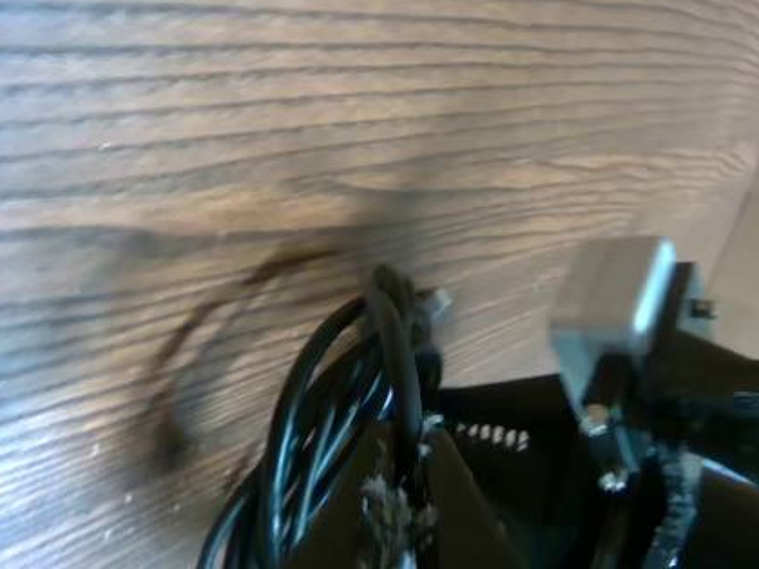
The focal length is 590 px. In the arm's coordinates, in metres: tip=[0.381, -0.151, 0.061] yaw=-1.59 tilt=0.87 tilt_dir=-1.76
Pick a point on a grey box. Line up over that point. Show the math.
Grey box: pixel (625, 308)
Where the gripper would land: (167, 273)
Error right in the image: about 0.068 m
Error up in the image: about -0.008 m
Image right, in the arm's axes = (cos(yaw), sin(yaw)) = (cos(-1.59), sin(-1.59)) = (-0.019, -1.000)
Image up, in the arm's axes = (-sin(yaw), cos(yaw)) = (1.000, -0.019)
Move = error right * image right + error up * image up = 0.068 * (-0.019, -1.000) + (-0.008) * (1.000, -0.019) = (-0.009, -0.068) m
New position = tip + move = (0.381, -0.151) + (-0.009, -0.068) = (0.372, -0.219) m
Distance to move = sqrt((-0.009)^2 + (-0.068)^2) = 0.069 m
Lined up already (within 0.02 m)? 0.069 >= 0.02, so no
